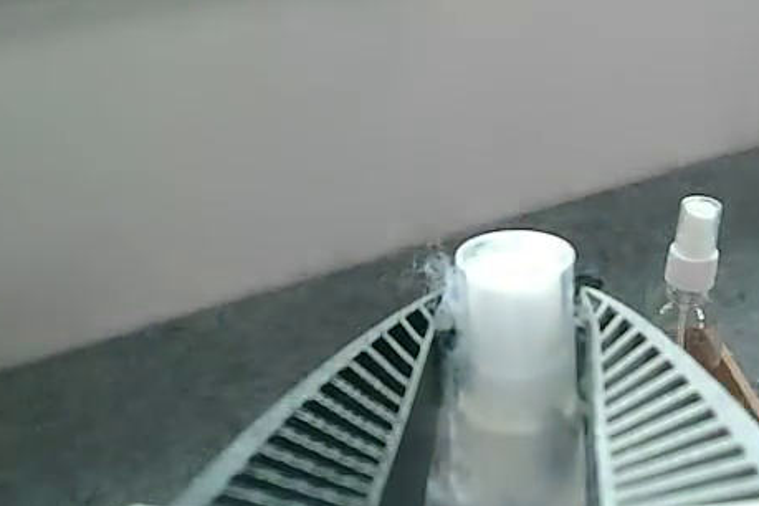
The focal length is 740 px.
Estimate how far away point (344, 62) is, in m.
0.459
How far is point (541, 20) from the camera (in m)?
0.499
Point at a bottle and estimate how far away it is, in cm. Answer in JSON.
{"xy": [688, 321], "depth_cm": 36.7}
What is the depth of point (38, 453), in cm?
42.6
